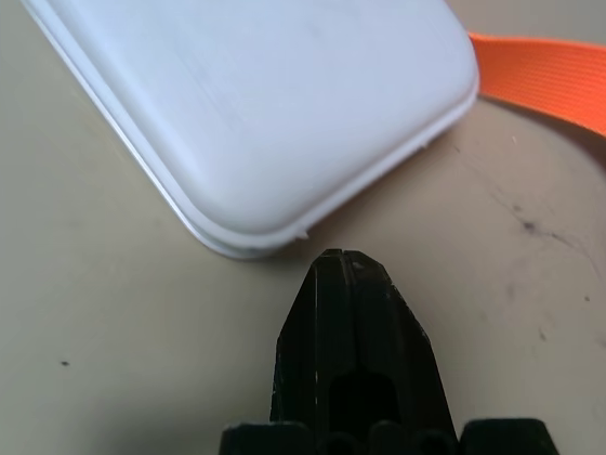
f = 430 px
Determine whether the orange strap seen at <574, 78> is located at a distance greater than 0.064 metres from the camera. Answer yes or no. Yes.
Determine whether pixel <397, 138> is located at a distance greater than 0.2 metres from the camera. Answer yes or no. No.
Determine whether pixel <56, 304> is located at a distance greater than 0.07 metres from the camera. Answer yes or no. Yes.
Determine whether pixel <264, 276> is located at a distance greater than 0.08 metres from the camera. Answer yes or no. Yes.
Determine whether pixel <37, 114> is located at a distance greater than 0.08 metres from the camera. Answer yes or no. Yes.
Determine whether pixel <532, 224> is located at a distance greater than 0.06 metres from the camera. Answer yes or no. Yes.
